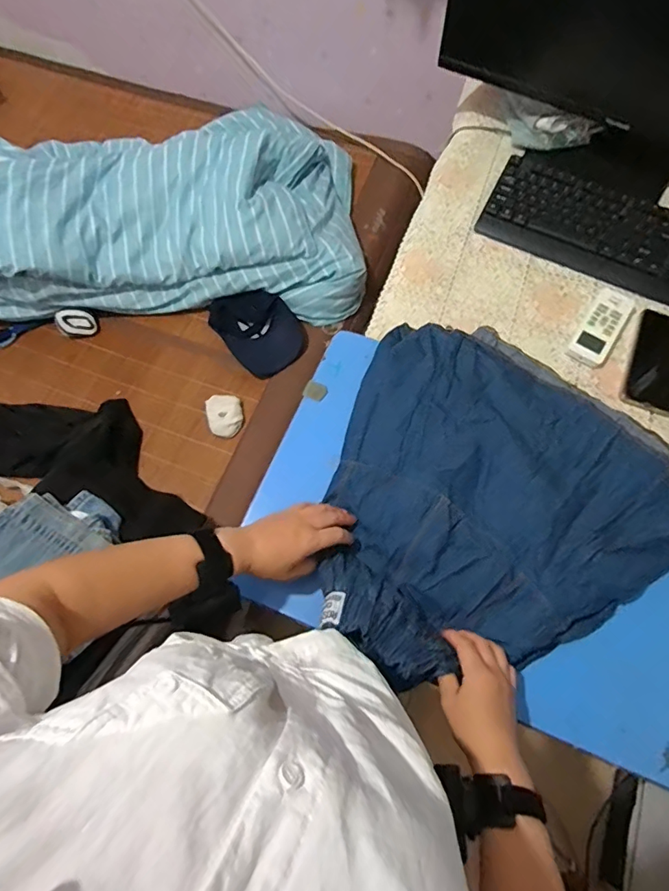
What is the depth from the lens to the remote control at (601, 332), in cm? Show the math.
Edge pixels: (621, 293), (581, 362)
True span parallel to the image plane ≈ 12.0 cm
Span in pixels = √((621 − 581)² + (362 − 293)²) = 80 px
Focal length ≈ 480 px
Depth = focal length × true span / span in pixels = 480 × 12.0 / 80 = 72.0 cm
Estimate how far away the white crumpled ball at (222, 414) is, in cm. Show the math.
Edge pixels: (225, 394), (225, 438)
True span parallel to the image plane ≈ 9.5 cm
Span in pixels = 438 − 394 = 44 px
Depth = focal length × true span / span in pixels = 480 × 9.5 / 44 = 103.6 cm
